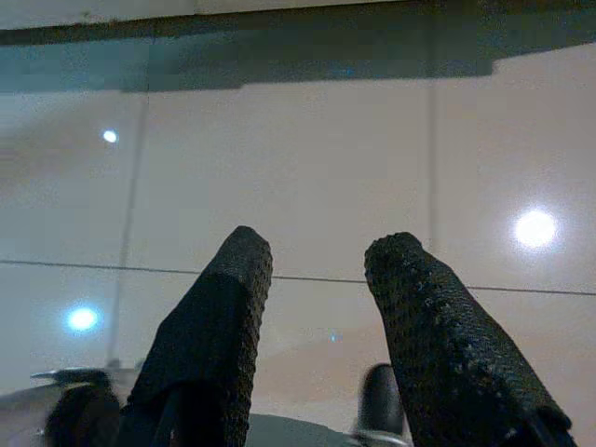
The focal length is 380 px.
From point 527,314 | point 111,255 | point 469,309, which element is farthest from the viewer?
point 111,255

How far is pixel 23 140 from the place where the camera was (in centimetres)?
86.9

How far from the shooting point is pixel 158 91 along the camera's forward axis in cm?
81.8

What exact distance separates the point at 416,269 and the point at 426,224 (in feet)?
1.96

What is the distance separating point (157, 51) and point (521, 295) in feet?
2.84

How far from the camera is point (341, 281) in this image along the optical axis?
64.9 centimetres

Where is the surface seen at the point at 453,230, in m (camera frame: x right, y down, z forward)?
(0.262, 0.020, 0.632)

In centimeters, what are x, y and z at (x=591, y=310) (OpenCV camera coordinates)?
(44.2, 13.9, 56.4)

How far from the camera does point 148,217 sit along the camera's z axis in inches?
29.75

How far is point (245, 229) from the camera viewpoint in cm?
10.6

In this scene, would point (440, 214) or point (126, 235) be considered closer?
point (440, 214)

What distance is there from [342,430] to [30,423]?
0.45 m

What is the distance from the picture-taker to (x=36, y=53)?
35.37 inches

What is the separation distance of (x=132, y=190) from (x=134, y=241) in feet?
0.36

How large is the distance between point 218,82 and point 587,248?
74.1 cm

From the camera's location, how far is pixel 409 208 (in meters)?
0.66

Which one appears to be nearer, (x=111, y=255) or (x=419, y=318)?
(x=419, y=318)

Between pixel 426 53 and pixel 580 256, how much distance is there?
442 millimetres

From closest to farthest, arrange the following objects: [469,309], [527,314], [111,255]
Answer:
[469,309]
[527,314]
[111,255]

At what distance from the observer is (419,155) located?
0.67 meters

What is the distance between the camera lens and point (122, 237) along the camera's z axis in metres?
0.76

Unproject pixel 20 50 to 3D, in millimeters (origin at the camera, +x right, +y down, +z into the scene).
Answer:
(-672, -406, 909)

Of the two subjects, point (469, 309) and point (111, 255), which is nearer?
point (469, 309)
